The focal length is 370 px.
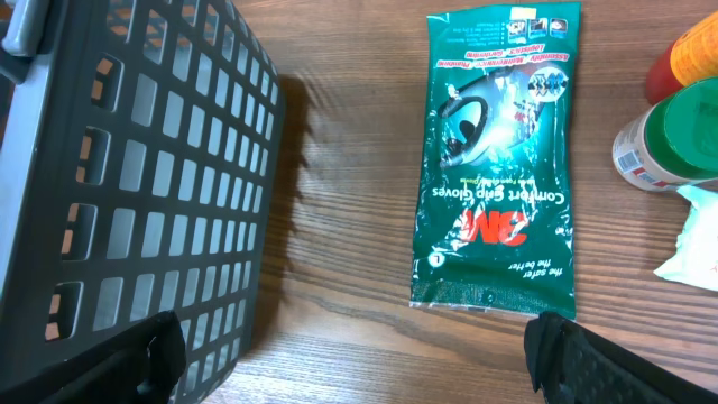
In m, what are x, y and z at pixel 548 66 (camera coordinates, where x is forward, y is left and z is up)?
(0.330, -0.172, 0.124)

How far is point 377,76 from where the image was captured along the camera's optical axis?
15.50 inches

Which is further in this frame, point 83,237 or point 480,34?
point 480,34

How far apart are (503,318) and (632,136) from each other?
0.187 m

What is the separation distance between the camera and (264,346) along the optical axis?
1.279 ft

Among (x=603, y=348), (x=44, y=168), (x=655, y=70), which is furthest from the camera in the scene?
(x=655, y=70)

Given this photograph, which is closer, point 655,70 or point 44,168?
point 44,168

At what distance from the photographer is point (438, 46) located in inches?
14.29

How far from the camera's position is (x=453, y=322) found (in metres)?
0.345

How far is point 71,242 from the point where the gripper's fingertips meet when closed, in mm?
144

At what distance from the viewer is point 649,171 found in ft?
0.909

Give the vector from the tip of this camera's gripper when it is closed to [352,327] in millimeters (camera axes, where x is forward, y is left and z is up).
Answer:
(274, 6, -92)

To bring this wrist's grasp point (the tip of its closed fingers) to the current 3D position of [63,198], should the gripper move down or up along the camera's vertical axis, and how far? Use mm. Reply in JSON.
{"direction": "up", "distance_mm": 36}

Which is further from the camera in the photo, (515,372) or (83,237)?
(515,372)

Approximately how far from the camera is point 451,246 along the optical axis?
340 millimetres

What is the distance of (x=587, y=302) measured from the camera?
0.319m

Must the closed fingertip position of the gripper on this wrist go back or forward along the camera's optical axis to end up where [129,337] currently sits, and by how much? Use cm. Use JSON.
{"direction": "back", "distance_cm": 1.9}

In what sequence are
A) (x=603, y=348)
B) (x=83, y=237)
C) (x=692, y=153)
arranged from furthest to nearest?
1. (x=692, y=153)
2. (x=83, y=237)
3. (x=603, y=348)

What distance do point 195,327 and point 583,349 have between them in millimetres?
262

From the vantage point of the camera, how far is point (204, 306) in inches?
10.97

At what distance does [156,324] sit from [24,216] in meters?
0.099

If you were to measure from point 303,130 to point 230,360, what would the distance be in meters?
0.245

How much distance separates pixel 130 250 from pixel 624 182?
385 millimetres

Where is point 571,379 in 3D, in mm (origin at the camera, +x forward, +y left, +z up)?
(80, -47, -39)

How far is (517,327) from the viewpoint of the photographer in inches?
13.03

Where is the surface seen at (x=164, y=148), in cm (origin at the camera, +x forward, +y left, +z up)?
(21.3, 11.5, 3.2)

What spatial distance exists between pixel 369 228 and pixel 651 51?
30.9 centimetres
